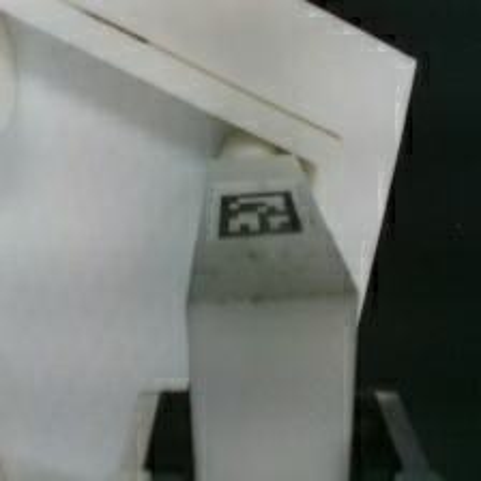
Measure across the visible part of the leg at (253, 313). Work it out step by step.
Actual span ≈ 3.0 cm
Edge pixels: (187, 313), (355, 313)
Span in the image = 355 − 187 = 168 px
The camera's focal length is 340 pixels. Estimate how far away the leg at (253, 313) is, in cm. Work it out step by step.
Distance = focal length × actual span ÷ span in the image = 340 × 3.0 ÷ 168 = 6.1 cm
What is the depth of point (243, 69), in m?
0.119
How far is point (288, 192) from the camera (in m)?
0.088
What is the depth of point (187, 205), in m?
0.155
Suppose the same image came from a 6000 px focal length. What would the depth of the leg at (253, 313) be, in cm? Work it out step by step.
Distance = focal length × actual span ÷ span in the image = 6000 × 3.0 ÷ 168 = 107.1 cm
